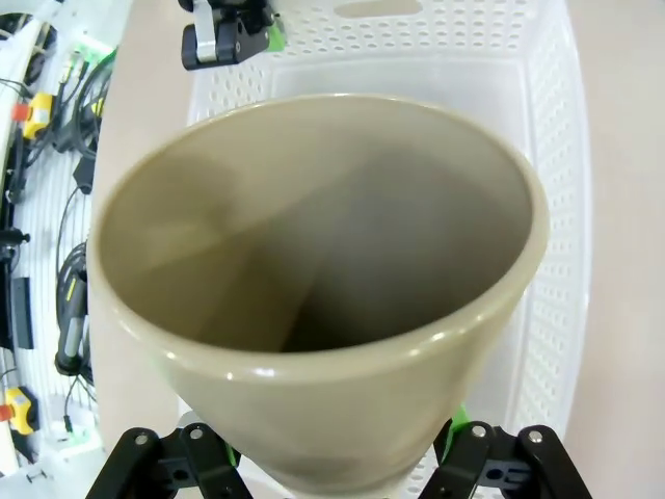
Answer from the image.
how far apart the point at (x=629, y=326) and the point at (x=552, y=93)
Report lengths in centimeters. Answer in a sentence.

The distance is about 15.9 cm.

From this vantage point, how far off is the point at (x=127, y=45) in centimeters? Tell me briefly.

Looks like 34.0 cm.

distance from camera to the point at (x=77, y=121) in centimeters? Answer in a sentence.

That's 50.6 cm.

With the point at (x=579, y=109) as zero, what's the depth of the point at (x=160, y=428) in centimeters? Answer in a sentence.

I'd say 16.1 cm.

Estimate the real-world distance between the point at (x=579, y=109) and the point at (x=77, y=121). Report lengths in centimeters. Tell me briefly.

Straight line: 68.6 cm.

